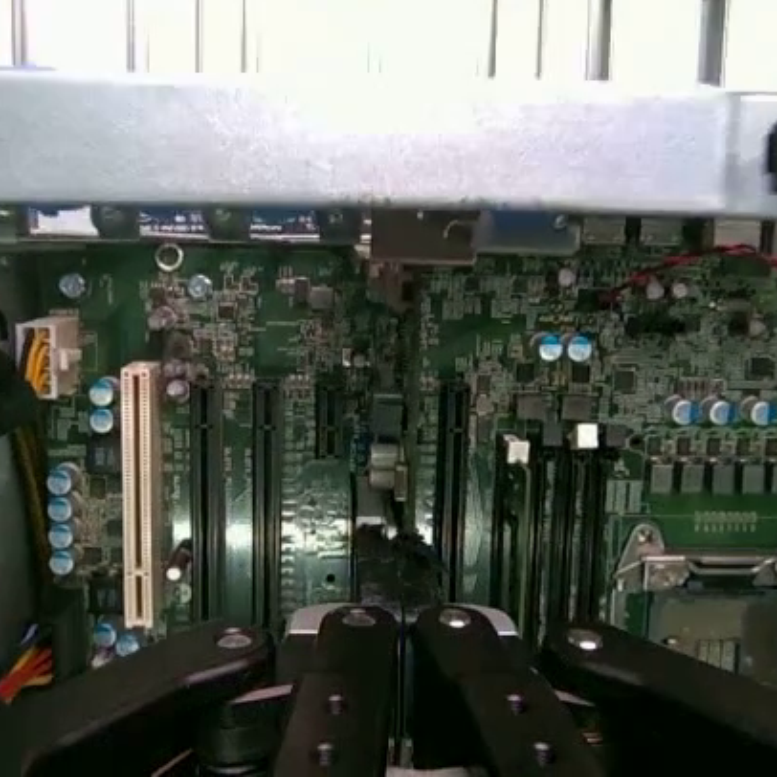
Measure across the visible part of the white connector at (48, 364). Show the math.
Real size ≈ 2.5 cm
Edges: (48, 316), (48, 399)
Size in the image = 399 - 316 = 83 px
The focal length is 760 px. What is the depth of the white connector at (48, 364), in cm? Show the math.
Depth = focal length · real size / size in the image = 760 · 2.5 / 83 = 22.9 cm
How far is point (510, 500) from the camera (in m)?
0.253
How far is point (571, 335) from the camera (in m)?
0.247
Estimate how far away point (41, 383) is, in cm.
22.1
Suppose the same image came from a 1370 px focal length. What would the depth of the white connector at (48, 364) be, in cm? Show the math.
Depth = focal length · real size / size in the image = 1370 · 2.5 / 83 = 41.3 cm
